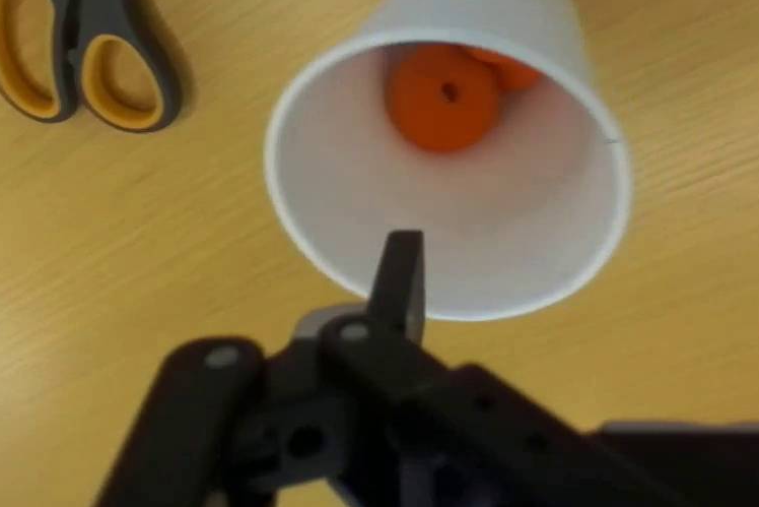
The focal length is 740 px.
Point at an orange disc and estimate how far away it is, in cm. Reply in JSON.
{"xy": [443, 86], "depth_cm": 25.0}
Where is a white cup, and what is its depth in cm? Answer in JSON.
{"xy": [515, 203], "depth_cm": 22.5}
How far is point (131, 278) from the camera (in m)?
0.373
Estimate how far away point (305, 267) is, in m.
0.355
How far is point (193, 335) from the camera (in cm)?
39.3
